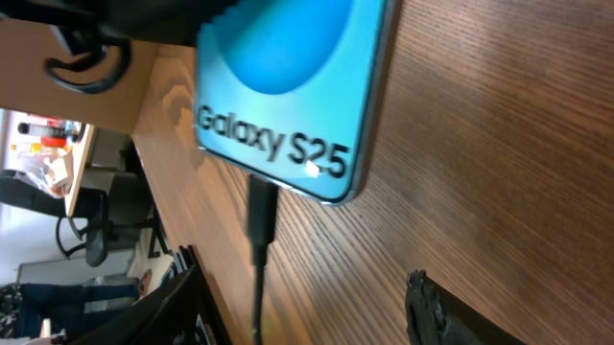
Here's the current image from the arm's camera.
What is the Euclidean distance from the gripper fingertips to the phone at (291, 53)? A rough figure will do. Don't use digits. three inches
